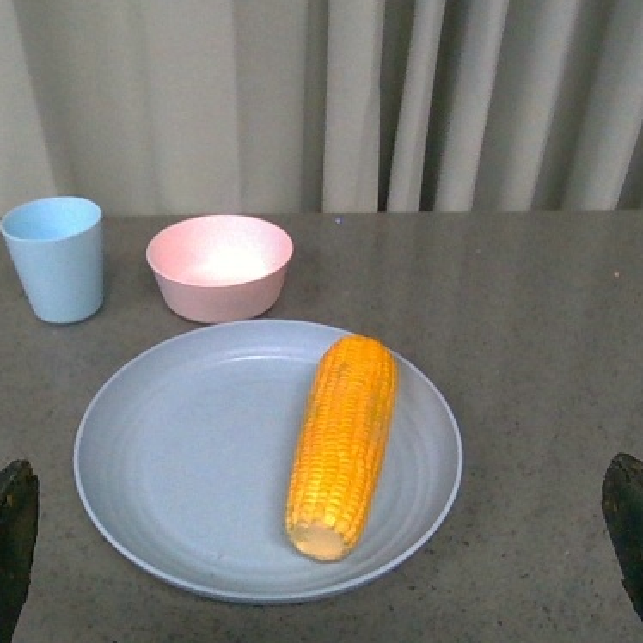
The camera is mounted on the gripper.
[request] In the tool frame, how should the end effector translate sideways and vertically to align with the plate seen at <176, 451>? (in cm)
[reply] left by 6.2 cm, down by 21.2 cm
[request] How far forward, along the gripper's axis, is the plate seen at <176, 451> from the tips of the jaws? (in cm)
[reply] 25.1 cm
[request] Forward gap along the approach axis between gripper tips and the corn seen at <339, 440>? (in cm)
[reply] 21.2 cm
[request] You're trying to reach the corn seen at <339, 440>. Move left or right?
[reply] right
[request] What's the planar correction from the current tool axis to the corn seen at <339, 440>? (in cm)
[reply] right by 3.3 cm, down by 17.0 cm
